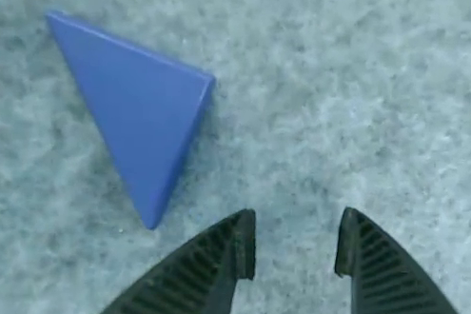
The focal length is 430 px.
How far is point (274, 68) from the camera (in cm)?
12.1
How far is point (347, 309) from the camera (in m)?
0.129
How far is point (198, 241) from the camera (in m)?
0.104
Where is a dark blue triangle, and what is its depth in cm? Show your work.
Pixel: (147, 99)
Edges: (96, 122), (203, 72)
Apparent size = √((203 − 96)² + (122 − 72)²) = 118 px
Real size ≈ 3.1 cm
Distance = focal length × real size / apparent size = 430 × 3.1 / 118 = 11.3 cm
